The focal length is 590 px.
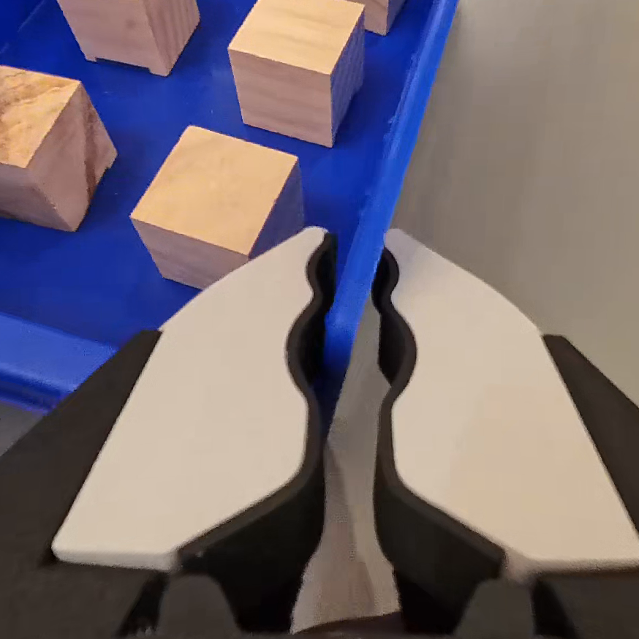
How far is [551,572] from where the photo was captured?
2.47 inches

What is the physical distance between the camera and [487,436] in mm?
77

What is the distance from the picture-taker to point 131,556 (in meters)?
0.066

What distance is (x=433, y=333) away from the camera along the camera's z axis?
0.094 metres

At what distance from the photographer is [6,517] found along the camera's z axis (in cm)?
7.0

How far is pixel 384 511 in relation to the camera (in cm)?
7.4

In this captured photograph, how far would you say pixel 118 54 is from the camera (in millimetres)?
247
